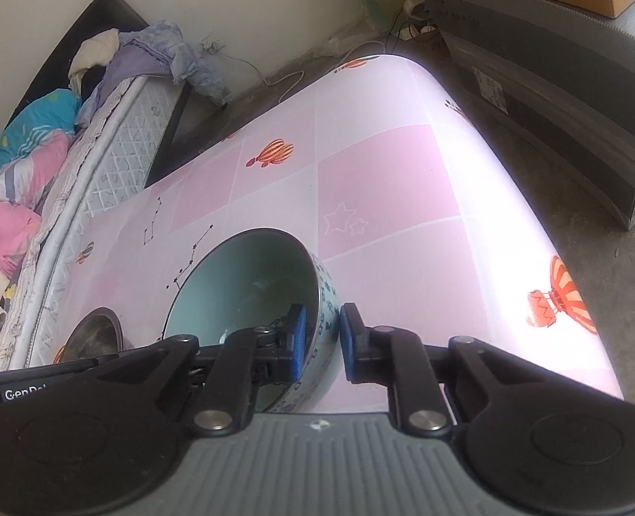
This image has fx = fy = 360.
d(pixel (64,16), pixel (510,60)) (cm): 185.4
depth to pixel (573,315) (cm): 16.0
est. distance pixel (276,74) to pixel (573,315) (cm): 166.9
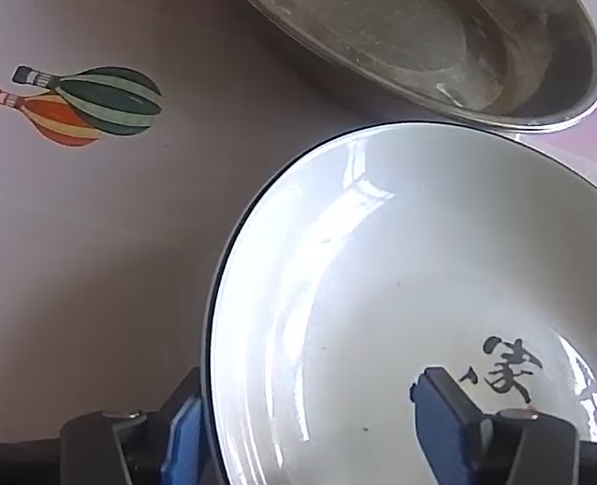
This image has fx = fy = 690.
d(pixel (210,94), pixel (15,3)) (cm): 8.1
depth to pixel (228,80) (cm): 24.0
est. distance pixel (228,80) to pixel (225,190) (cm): 4.9
